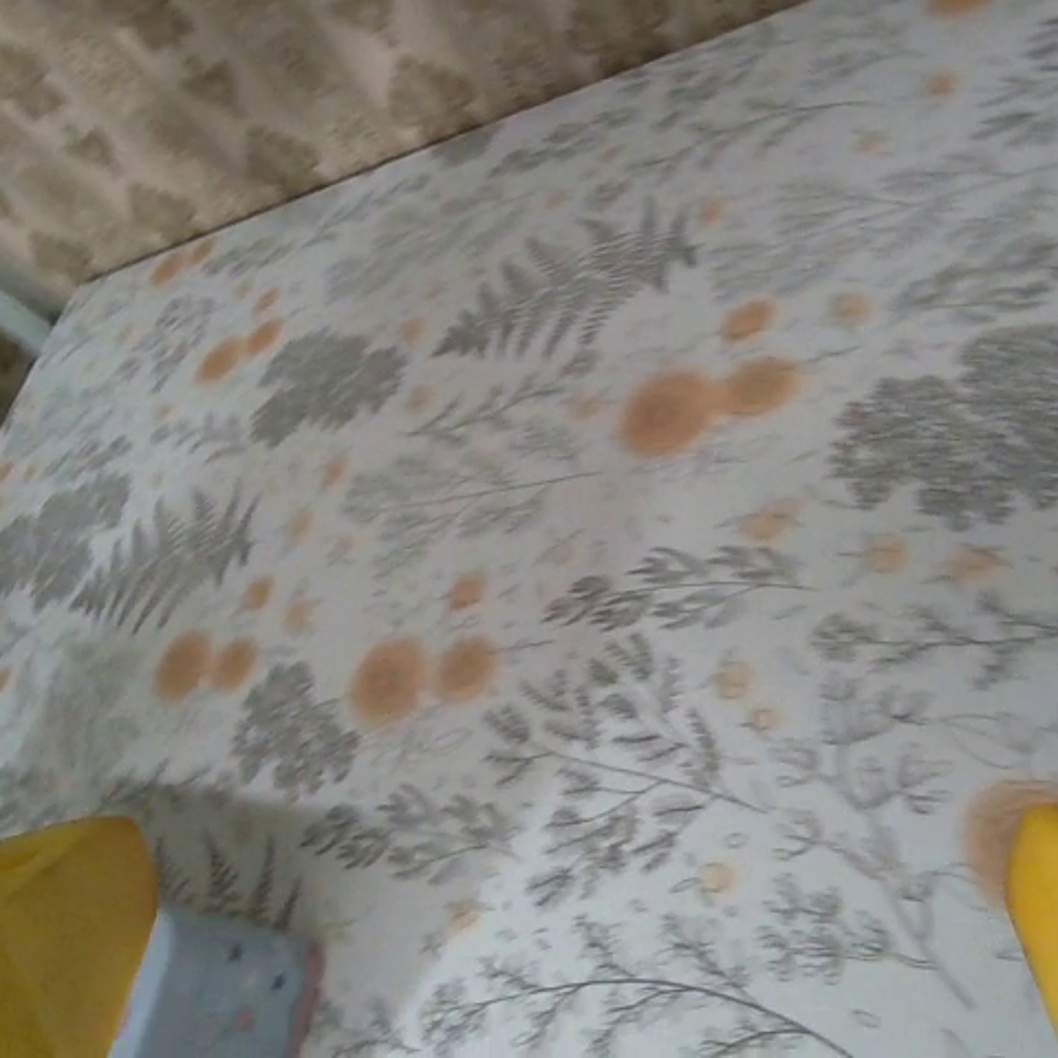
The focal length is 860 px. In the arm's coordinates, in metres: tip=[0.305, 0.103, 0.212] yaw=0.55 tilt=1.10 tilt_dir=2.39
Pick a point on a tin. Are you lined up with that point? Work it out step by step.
Tin: at (223, 995)
Going straight down, the gripper lands at: (910, 1003)
Error right in the picture: about -0.217 m
Error up in the picture: about 0.012 m
Picture right, in the arm's axes = (cos(yaw), sin(yaw)) = (cos(0.55), sin(0.55)) = (0.853, 0.523)
Picture up, in the arm's axes = (-sin(yaw), cos(yaw)) = (-0.523, 0.853)
Move = error right * picture right + error up * picture up = -0.217 * (0.853, 0.523) + 0.012 * (-0.523, 0.853) = (-0.191, -0.103) m
Target = tip + move = (0.305, 0.103) + (-0.191, -0.103) = (0.114, 0.000) m
Length of the move = sqrt((-0.191)^2 + (-0.103)^2) = 0.217 m
Lined up (within 0.02 m)? 0.217 >= 0.02, so no
